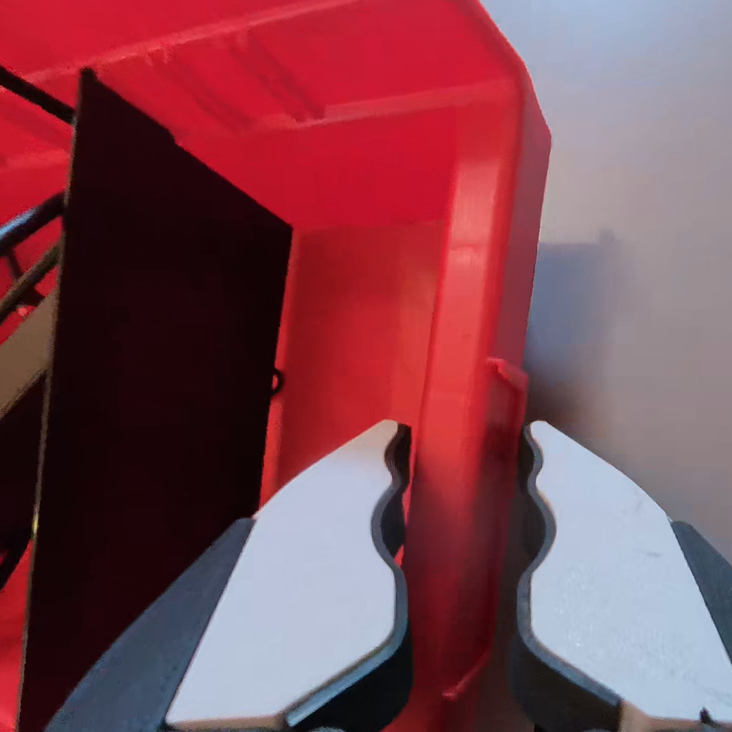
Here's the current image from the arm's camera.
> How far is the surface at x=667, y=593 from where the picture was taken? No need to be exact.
7 centimeters
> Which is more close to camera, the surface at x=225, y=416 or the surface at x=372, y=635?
the surface at x=372, y=635
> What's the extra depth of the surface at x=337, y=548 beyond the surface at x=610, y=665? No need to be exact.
3 centimeters
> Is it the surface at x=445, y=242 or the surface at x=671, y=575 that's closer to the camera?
the surface at x=671, y=575
